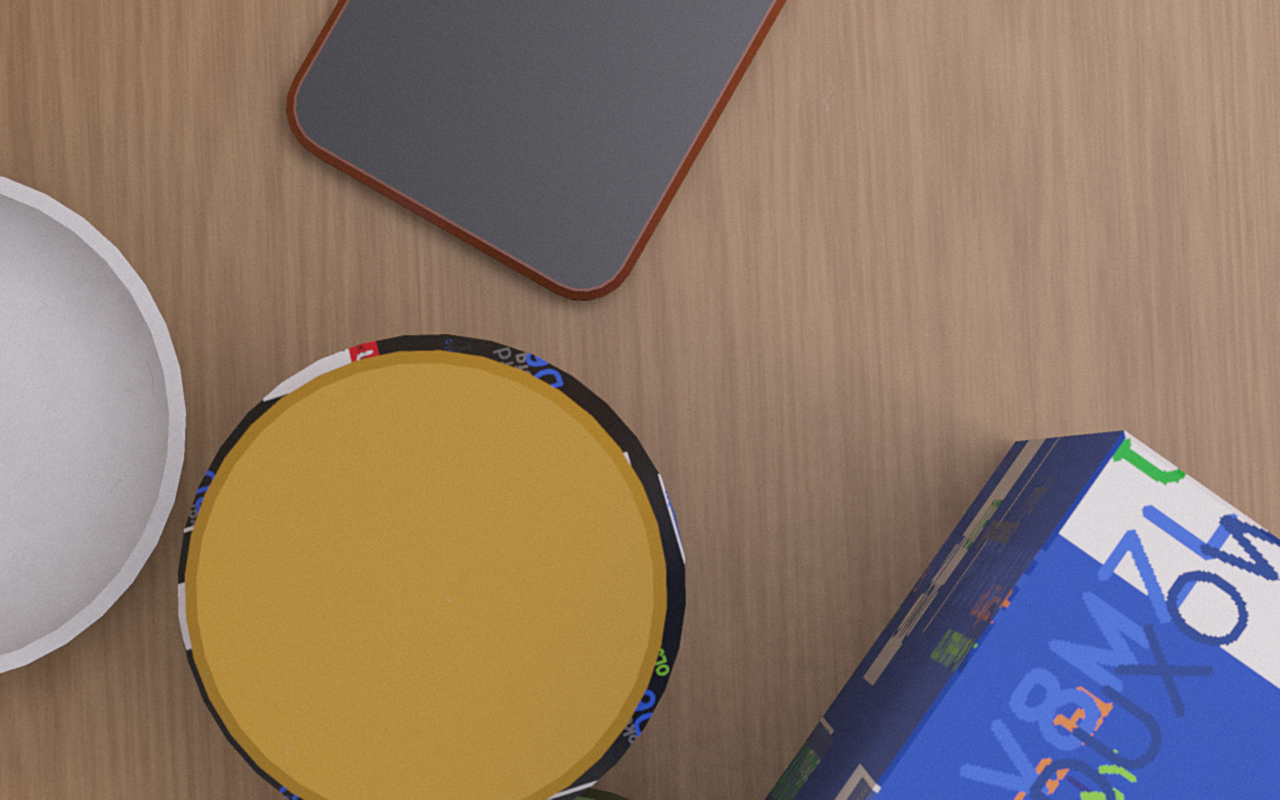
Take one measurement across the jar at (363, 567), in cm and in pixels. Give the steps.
Real span ≈ 7.9 cm
Edge pixels: (179, 567), (684, 567)
Span in the image = 684 − 179 = 505 px
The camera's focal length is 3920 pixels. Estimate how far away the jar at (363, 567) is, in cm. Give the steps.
Distance from the camera = focal length × real span / span in the image = 3920 × 7.9 / 505 = 61.3 cm
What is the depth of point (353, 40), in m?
0.729
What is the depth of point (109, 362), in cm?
72.7
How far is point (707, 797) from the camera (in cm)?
73.4
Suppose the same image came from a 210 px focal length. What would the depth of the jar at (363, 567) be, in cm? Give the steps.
Distance from the camera = focal length × real span / span in the image = 210 × 7.9 / 505 = 3.3 cm
